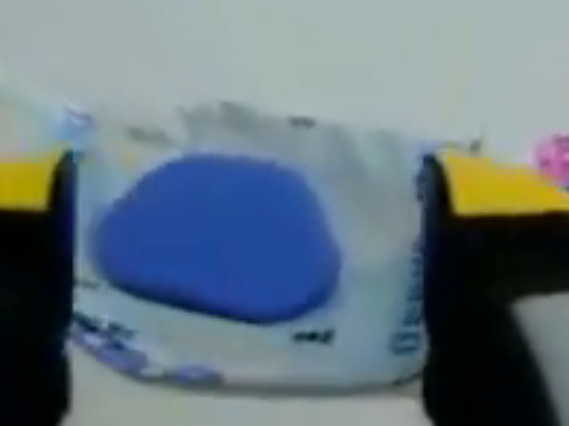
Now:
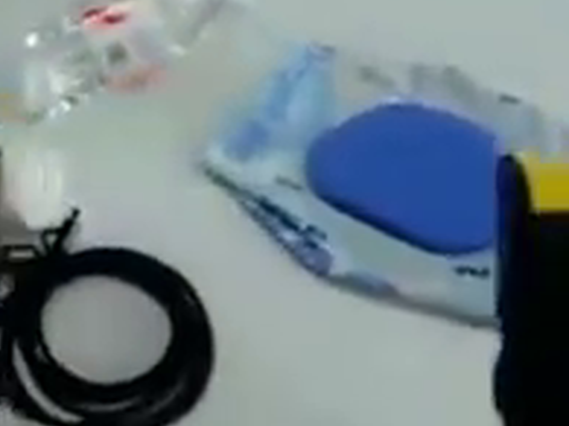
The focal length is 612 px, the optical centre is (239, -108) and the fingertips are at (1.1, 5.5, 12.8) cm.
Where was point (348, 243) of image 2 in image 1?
[160, 335]
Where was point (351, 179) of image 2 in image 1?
[149, 260]
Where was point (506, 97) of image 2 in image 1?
[298, 121]
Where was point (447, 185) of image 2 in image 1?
[259, 240]
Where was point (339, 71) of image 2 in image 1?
[106, 138]
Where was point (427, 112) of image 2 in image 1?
[215, 161]
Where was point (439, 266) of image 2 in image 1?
[272, 338]
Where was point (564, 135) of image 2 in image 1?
[383, 145]
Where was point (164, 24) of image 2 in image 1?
out of view
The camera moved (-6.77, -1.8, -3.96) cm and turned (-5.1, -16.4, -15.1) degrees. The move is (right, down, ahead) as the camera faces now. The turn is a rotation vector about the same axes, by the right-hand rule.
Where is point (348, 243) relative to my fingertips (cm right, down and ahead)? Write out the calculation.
In image 1: (160, 335)
Lens distortion: too large to triangulate
Depth by eye: about 25.4 cm
Right of the camera: about 5.2 cm
Down from the camera: about 16.8 cm
Offset = (right, down, depth) - fingertips = (5.2, 16.8, 25.4) - (1.1, 5.5, 12.8) = (4.1, 11.3, 12.6) cm
Between the fingers? no
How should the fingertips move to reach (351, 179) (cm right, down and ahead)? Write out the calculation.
In image 1: (149, 260)
Lens distortion: too large to triangulate
Depth by eye: about 28.1 cm
Right of the camera: about 5.6 cm
Down from the camera: about 14.5 cm
Offset = (right, down, depth) - fingertips = (5.6, 14.5, 28.1) - (1.1, 5.5, 12.8) = (4.5, 9.0, 15.3) cm
Between the fingers? no
